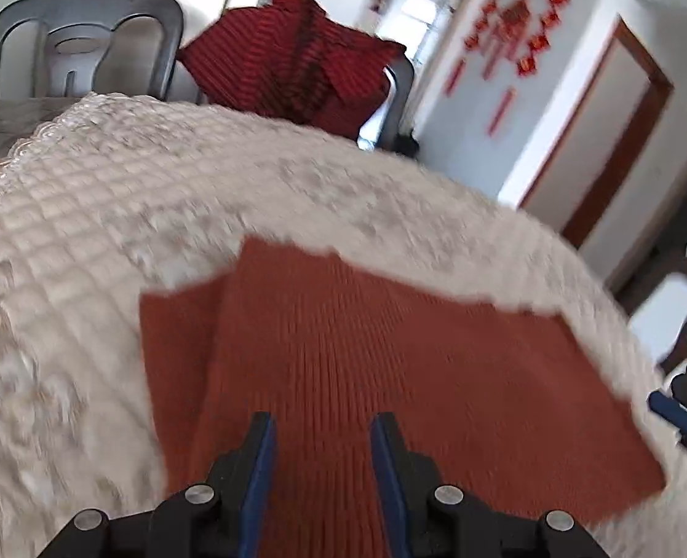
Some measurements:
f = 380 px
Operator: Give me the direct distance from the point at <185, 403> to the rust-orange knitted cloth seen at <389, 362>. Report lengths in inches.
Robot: 4.1
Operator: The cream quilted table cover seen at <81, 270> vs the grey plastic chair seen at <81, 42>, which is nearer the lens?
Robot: cream quilted table cover
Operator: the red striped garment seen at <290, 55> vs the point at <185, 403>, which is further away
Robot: red striped garment seen at <290, 55>
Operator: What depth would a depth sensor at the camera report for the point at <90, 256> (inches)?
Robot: 7.5
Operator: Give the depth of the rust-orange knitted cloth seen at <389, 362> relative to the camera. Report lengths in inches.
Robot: 7.6
